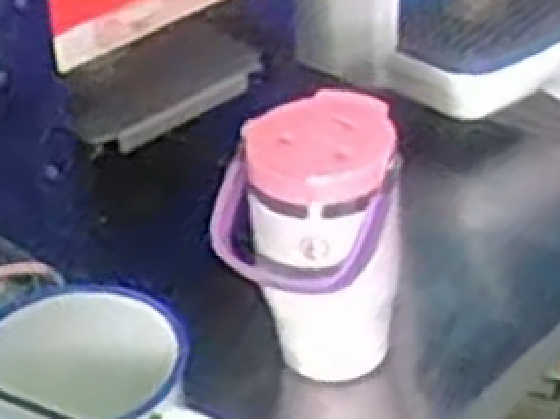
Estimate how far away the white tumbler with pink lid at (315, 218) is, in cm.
93.7
